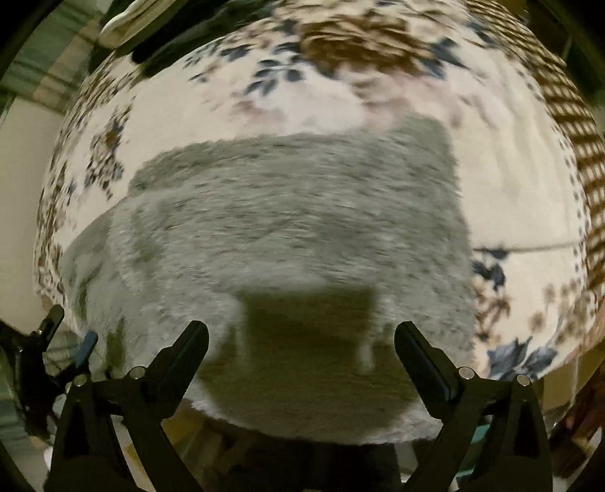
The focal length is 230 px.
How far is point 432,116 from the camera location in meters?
0.195

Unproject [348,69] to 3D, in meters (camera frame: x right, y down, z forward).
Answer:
(0.059, -0.237, 0.218)

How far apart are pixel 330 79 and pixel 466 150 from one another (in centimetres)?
18.1

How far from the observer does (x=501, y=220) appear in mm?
183

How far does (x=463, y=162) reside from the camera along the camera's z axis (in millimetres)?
190

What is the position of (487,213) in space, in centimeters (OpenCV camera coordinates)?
(19.9, -4.8, 18.7)

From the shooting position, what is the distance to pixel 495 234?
0.187 meters

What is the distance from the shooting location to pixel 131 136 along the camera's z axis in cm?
33.6

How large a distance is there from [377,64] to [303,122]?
0.132 m

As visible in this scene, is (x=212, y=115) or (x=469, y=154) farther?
(x=212, y=115)

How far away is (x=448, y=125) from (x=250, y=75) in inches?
10.89

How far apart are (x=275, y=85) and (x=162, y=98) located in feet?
0.872

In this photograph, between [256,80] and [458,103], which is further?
[256,80]

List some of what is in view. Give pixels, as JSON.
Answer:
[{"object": "pants", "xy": [295, 227]}]

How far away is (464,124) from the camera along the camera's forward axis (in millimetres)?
184

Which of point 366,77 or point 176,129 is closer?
point 366,77

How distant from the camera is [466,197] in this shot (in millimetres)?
192

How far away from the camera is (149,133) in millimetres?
316
